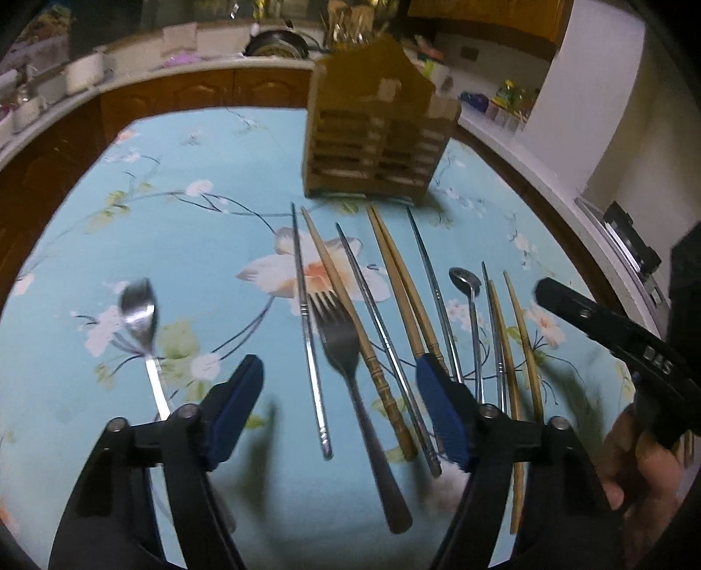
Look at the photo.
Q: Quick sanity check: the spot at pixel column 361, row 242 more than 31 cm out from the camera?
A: No.
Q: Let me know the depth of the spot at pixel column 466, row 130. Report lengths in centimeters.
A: ~62.7 cm.
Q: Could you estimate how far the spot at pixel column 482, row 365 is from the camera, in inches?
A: ~7.3 in.
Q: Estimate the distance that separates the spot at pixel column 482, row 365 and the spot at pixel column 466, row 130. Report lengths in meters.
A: ~0.730 m.
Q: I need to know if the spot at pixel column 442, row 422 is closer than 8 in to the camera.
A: Yes.
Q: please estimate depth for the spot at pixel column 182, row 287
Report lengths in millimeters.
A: ~176 mm.
